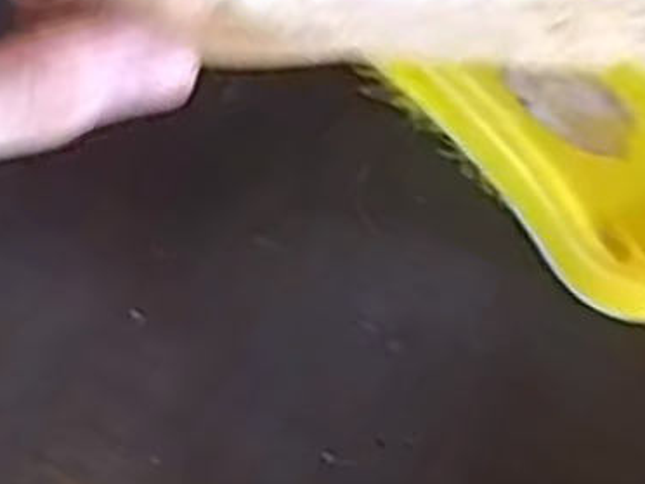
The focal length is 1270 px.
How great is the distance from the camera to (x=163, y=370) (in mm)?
306

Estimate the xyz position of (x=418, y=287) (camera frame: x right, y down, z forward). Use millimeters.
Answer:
(23, 11, 307)

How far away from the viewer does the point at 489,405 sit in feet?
0.98

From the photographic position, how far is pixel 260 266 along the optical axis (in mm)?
313

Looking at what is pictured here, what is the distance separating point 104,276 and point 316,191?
5.5 centimetres

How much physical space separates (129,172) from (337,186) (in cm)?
5.2

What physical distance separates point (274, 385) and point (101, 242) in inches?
2.21

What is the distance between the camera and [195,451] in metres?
0.30

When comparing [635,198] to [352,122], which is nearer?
[635,198]

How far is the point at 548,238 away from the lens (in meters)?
0.28

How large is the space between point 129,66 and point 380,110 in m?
0.10

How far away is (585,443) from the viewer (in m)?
0.29

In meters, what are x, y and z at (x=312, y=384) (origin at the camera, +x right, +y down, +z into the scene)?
(-0.002, 0.033, 0.303)

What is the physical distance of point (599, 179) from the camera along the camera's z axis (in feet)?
0.91

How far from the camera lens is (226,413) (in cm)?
30.3

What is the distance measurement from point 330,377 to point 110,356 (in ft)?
0.17

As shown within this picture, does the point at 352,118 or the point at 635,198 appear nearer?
the point at 635,198

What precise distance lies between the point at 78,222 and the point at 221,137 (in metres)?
0.04

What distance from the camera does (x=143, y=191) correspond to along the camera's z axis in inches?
12.53

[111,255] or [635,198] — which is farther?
[111,255]

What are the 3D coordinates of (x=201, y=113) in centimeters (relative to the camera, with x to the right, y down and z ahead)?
(-3.0, -3.3, 32.1)
